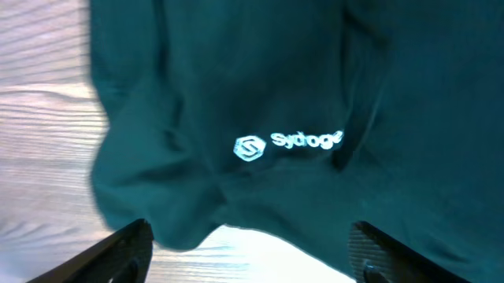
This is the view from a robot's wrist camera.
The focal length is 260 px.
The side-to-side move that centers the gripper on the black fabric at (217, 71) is twenty-one millimetres to the left.
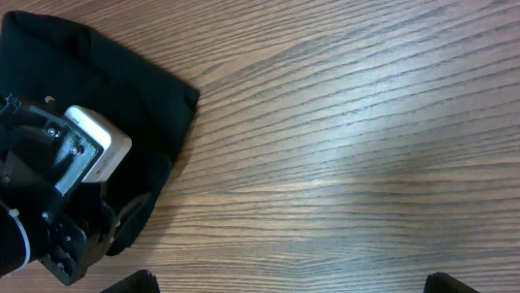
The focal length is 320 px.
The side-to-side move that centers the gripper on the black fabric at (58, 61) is two hundred forty millimetres to the left.
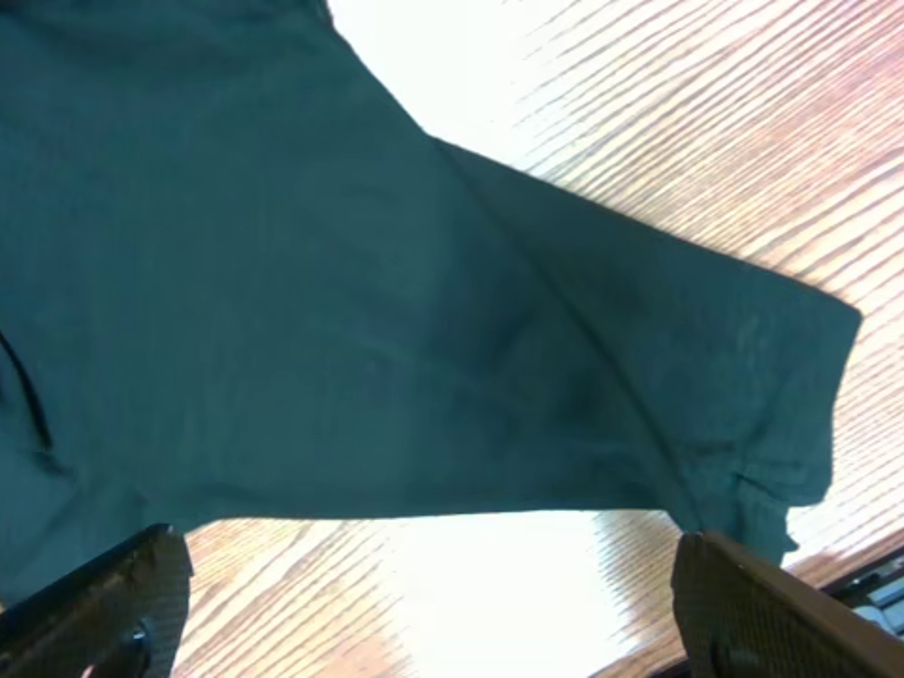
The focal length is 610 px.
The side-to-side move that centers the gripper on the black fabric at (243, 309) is one hundred nine millimetres to the left.
